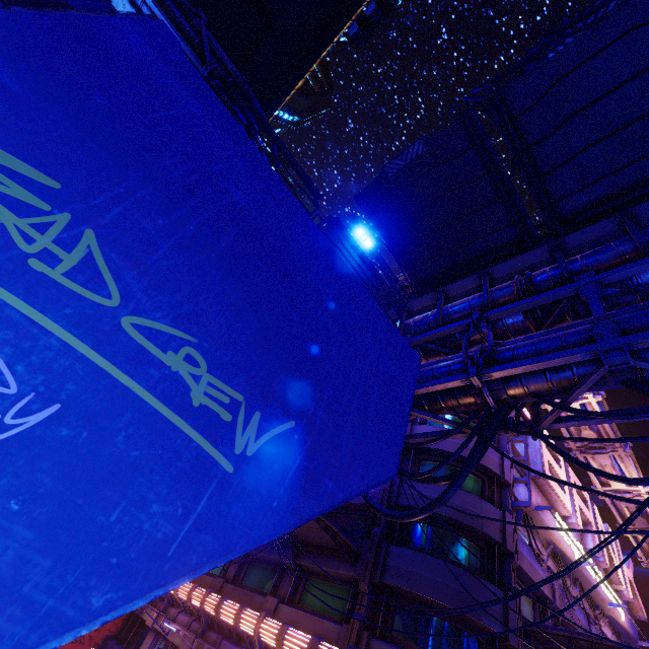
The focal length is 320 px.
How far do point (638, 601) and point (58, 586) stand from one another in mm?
31534

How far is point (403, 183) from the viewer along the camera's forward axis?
10.2 m

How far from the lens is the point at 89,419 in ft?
8.74

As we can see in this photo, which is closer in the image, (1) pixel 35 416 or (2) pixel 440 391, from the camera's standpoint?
(1) pixel 35 416

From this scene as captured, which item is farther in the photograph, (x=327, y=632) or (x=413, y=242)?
(x=327, y=632)

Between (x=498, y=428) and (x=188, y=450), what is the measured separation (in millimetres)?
7155

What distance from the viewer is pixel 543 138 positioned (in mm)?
8336

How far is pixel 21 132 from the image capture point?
2994mm

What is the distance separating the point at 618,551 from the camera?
20.5 metres

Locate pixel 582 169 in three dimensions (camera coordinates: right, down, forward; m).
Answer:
(6.67, -4.00, 8.39)

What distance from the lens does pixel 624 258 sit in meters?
7.64

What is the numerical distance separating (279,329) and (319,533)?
13.9 m

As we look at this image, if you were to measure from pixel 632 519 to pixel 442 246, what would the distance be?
832 centimetres

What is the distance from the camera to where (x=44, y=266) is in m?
2.78

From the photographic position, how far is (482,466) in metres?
15.7

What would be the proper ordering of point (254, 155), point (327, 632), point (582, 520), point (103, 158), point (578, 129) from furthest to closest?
point (582, 520), point (327, 632), point (578, 129), point (254, 155), point (103, 158)

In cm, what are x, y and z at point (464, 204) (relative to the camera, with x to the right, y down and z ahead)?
(430, -368, 994)

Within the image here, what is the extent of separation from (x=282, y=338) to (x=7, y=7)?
14.5 ft

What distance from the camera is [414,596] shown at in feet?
39.7

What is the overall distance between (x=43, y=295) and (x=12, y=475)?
1.38 meters

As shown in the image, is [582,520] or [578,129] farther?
[582,520]

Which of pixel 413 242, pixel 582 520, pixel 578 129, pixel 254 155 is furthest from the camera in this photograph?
pixel 582 520

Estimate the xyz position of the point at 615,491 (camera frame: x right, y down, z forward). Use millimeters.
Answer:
(20256, 11631, 22625)
